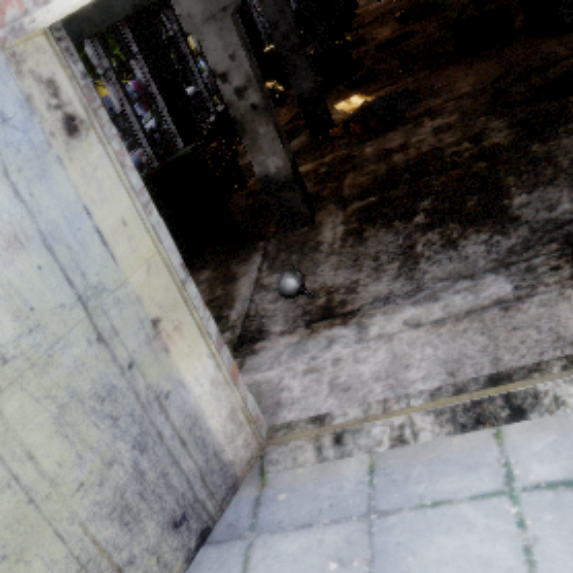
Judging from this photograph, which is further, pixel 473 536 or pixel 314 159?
pixel 314 159

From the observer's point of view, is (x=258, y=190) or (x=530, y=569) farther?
(x=258, y=190)

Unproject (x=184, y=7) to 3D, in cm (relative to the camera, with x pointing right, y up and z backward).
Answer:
(-149, 390, -962)

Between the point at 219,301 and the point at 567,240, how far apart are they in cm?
455

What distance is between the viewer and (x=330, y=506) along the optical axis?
5180 mm

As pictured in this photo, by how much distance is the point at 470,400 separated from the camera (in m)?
5.57

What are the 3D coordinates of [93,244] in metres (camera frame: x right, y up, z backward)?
(-1.38, 0.29, -4.60)

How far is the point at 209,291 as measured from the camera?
10.1 m

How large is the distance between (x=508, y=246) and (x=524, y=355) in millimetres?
2148

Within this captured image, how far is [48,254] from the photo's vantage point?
14.0 ft

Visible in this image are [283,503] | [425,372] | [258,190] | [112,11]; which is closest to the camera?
[283,503]

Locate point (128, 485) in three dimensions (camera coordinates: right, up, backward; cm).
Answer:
(-115, -145, -455)

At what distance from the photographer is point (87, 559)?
416cm

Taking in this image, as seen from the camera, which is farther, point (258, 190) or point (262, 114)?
point (258, 190)

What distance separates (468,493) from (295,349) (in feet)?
9.90

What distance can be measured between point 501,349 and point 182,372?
2.83m

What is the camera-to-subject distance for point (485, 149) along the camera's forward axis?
35.2ft

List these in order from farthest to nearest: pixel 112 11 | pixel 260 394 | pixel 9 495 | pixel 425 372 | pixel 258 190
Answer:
pixel 258 190 > pixel 112 11 > pixel 260 394 > pixel 425 372 > pixel 9 495

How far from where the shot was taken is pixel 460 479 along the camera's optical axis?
16.3ft

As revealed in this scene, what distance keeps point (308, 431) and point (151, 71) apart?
38.8 ft

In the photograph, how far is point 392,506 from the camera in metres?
4.95

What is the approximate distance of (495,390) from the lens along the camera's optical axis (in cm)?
553

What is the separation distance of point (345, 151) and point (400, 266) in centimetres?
627
